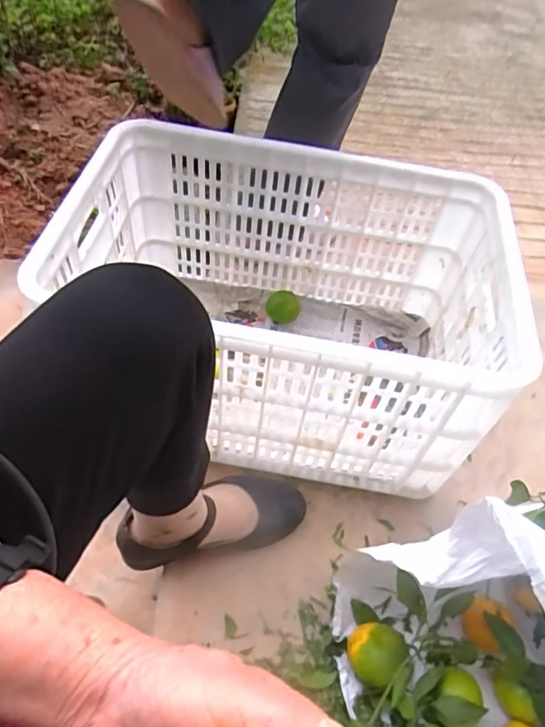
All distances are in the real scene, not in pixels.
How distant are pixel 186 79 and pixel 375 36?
12.15 inches

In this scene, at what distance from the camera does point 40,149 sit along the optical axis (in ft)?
4.169

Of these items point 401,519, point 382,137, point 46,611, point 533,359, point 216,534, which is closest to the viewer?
point 46,611

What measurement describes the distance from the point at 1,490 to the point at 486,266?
0.614 meters

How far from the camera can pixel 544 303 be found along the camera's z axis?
3.303ft

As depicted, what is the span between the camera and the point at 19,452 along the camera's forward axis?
1.103 ft

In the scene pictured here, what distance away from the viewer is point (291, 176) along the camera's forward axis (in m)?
0.747

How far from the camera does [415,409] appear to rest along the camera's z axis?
23.38 inches

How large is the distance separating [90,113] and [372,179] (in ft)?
3.449

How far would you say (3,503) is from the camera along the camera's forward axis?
1.025 ft

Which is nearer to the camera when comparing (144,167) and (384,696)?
(384,696)

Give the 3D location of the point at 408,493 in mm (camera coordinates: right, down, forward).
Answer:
(192, 184, 748)

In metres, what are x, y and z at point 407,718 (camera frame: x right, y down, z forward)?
(0.146, 0.383, 0.579)

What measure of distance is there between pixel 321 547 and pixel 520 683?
265 millimetres

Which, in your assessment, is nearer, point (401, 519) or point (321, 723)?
point (321, 723)

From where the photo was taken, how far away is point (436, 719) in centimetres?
58.4

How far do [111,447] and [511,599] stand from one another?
57.3 cm

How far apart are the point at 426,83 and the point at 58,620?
1835mm

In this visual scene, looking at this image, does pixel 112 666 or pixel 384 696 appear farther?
pixel 384 696

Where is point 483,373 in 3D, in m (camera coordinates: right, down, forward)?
(0.208, 0.009, 0.519)

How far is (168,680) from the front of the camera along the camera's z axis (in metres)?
0.253

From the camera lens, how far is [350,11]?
0.699m

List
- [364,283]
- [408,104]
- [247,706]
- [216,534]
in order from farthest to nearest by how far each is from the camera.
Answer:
1. [408,104]
2. [364,283]
3. [216,534]
4. [247,706]
